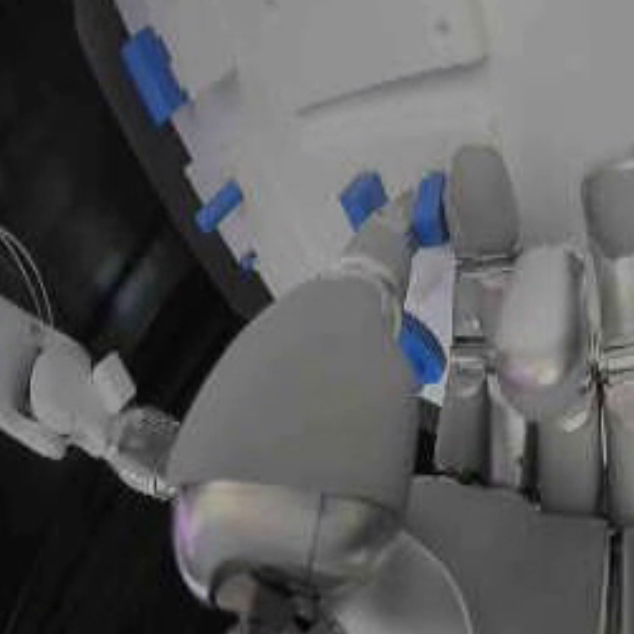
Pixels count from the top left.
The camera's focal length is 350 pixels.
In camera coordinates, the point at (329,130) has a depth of 166 mm.
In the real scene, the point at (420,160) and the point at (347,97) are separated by 45 mm, point to point.
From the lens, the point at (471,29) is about 83 mm away.
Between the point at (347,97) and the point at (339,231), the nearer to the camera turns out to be the point at (347,97).
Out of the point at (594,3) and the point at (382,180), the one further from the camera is the point at (382,180).
